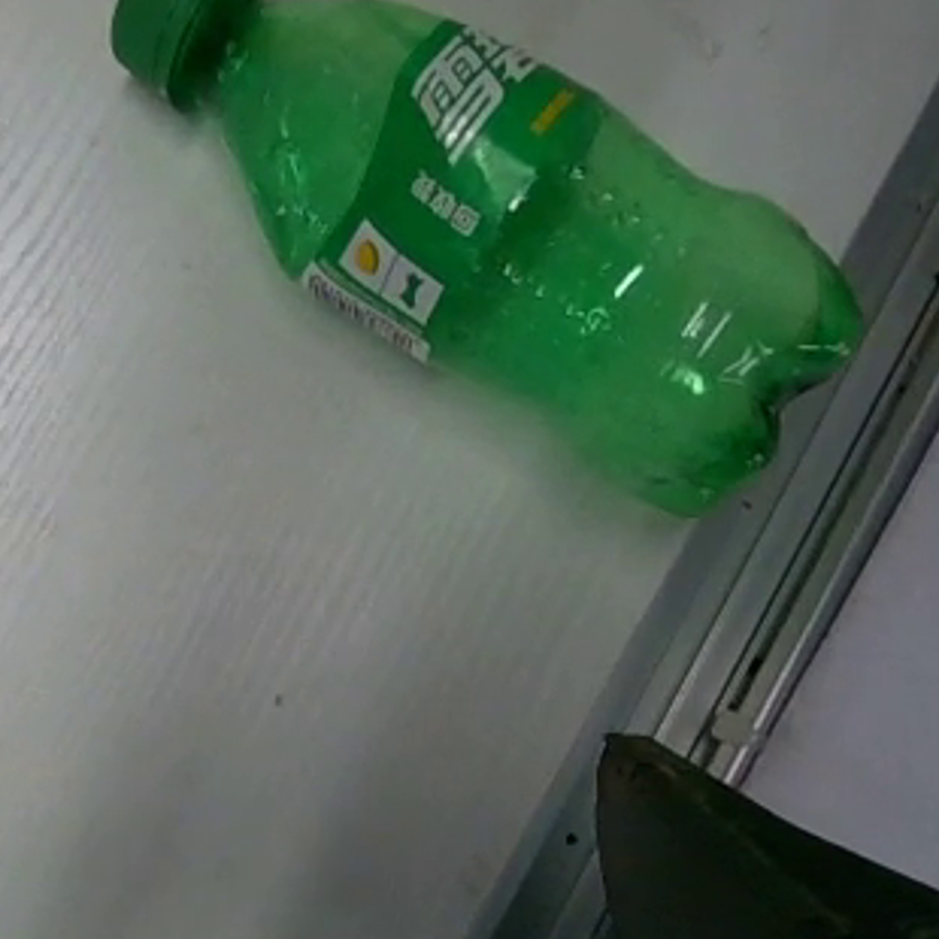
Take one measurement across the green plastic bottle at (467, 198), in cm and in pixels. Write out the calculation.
True span ≈ 5.8 cm
Endpoints: (383, 335), (548, 67)
Span in the image = √((548 - 383)² + (335 - 67)²) = 315 px
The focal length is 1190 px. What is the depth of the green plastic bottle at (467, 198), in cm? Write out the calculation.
Distance from the camera = focal length × true span / span in the image = 1190 × 5.8 / 315 = 21.9 cm
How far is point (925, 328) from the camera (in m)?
0.29
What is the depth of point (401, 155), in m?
0.22
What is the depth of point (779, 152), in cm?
28.3
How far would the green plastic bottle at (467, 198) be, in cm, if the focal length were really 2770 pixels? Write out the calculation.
Distance from the camera = focal length × true span / span in the image = 2770 × 5.8 / 315 = 51.0 cm
